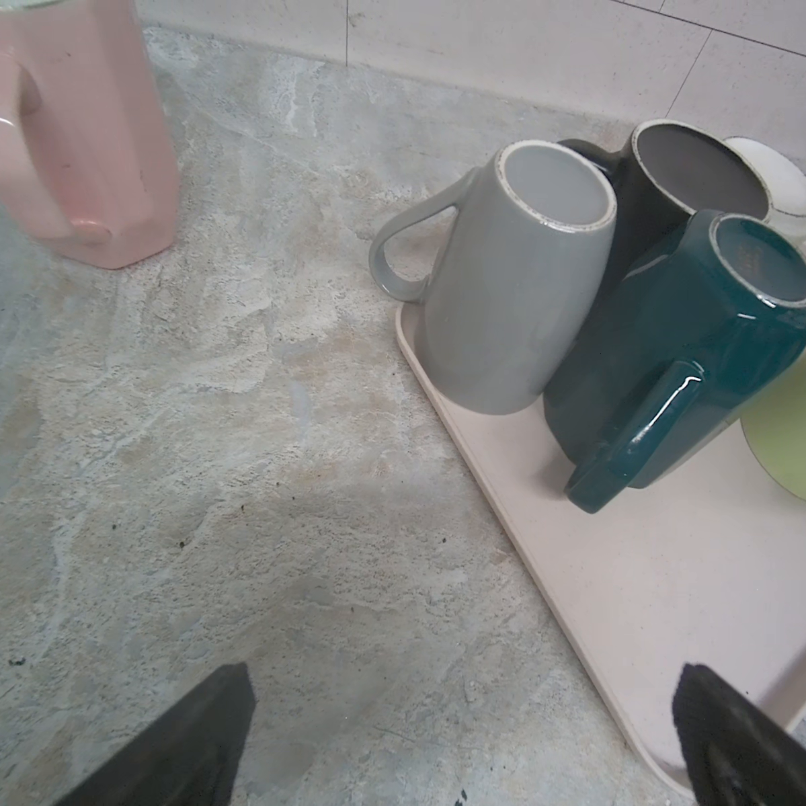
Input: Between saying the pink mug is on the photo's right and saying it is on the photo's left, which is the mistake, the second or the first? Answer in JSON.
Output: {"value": "the first"}
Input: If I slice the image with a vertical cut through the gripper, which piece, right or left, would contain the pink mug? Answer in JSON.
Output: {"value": "left"}
